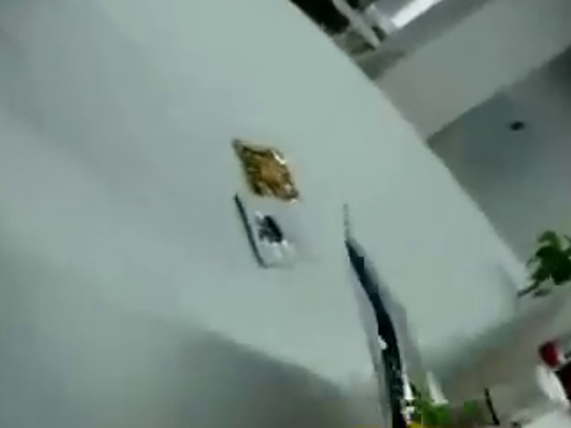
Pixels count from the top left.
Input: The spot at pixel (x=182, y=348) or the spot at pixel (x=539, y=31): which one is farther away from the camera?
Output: spot at pixel (x=539, y=31)
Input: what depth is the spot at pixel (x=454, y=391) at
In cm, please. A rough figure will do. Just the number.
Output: 23
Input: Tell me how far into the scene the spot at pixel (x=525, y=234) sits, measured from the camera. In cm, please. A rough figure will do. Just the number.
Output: 247
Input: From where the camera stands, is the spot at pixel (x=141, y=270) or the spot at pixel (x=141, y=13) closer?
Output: spot at pixel (x=141, y=270)
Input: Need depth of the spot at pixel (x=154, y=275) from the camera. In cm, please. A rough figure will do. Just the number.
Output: 20
